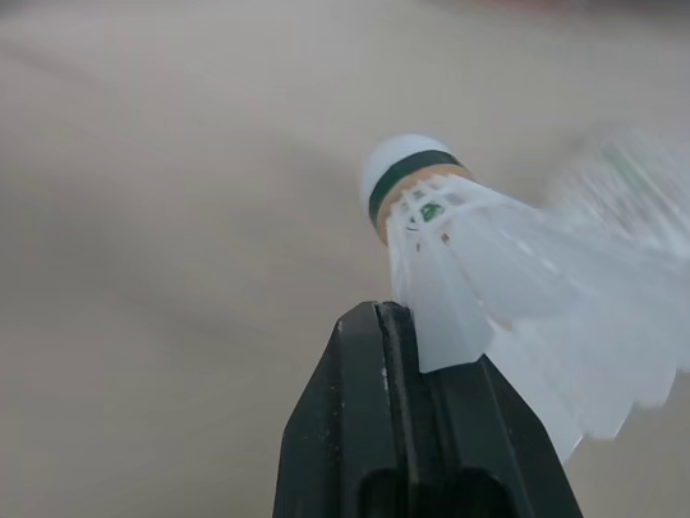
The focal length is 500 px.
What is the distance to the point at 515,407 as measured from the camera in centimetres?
6.3

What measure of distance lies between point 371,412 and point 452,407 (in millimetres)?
10

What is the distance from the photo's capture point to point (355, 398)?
0.062m

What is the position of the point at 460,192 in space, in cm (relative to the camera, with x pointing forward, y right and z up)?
(9.9, 2.3, 1.3)

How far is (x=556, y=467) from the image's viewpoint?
0.196 ft

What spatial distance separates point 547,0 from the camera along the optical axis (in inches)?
13.22

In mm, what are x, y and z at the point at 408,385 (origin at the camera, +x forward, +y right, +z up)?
(65, 8, -17)

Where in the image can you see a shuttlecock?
(515,284)

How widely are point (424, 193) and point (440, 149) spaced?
0.061 ft

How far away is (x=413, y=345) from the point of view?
71 millimetres

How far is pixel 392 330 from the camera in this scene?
0.244 ft

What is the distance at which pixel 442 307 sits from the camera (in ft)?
0.242

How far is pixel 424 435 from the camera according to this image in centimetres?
6.0
